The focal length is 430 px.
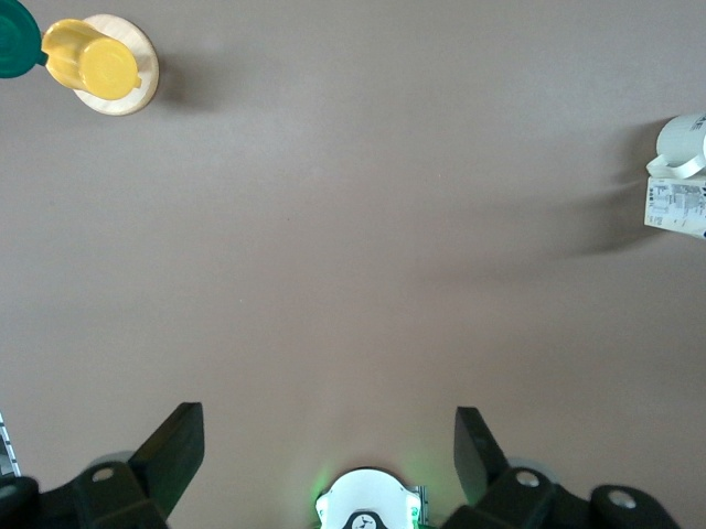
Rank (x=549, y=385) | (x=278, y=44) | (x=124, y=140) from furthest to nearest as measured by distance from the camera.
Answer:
(x=549, y=385), (x=124, y=140), (x=278, y=44)

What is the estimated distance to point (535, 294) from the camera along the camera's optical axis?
2.193 ft

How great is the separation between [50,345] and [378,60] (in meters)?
0.709

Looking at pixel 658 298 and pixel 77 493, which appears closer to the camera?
pixel 77 493

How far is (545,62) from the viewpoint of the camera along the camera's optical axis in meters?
0.584

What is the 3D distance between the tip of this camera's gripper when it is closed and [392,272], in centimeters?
51.1

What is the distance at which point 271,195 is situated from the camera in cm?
64.5

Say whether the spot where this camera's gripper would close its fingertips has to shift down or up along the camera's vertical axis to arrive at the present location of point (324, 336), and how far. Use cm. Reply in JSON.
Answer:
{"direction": "down", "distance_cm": 4.8}

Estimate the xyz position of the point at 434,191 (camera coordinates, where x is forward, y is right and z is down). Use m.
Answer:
(0.634, 0.115, -0.116)

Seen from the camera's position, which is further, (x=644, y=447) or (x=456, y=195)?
(x=644, y=447)

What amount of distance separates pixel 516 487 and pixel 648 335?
2.360 ft

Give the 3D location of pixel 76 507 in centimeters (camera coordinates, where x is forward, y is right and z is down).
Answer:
(9.6, -6.3, 5.4)

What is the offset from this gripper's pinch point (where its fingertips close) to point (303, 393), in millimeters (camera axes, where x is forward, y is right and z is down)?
(564, -79, 151)

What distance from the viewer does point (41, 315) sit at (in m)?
0.710

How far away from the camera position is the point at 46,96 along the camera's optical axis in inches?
24.46

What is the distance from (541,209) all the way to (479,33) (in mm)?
263

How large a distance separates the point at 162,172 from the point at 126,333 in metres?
0.279

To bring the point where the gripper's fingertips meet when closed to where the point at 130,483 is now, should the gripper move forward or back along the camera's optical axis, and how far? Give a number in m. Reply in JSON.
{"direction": "back", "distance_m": 0.063}

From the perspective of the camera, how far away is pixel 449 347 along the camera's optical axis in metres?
0.697

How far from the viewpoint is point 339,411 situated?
0.734 meters

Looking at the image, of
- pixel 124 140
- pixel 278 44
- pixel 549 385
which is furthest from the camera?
pixel 549 385

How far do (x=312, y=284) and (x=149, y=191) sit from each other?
288 mm

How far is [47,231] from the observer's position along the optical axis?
67.3 cm

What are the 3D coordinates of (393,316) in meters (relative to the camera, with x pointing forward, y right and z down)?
(0.687, 0.059, 0.076)

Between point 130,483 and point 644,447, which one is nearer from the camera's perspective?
point 130,483

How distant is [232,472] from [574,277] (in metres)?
0.677

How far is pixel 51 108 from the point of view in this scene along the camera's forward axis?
2.053 ft
